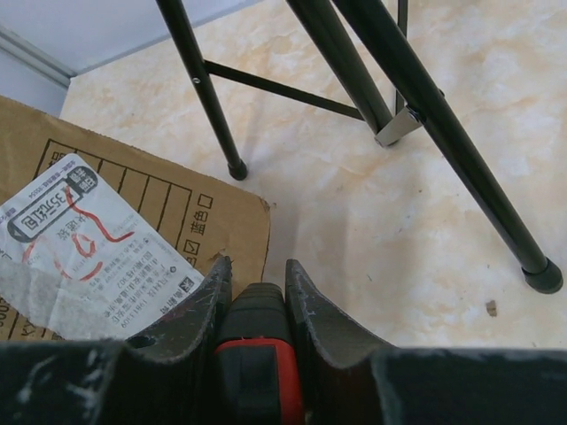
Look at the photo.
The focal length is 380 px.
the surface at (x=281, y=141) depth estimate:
39 cm.
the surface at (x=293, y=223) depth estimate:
35 cm.
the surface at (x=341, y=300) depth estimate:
31 cm.
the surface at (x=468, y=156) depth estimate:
17 cm.
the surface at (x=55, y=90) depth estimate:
72 cm.
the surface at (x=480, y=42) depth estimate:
32 cm.
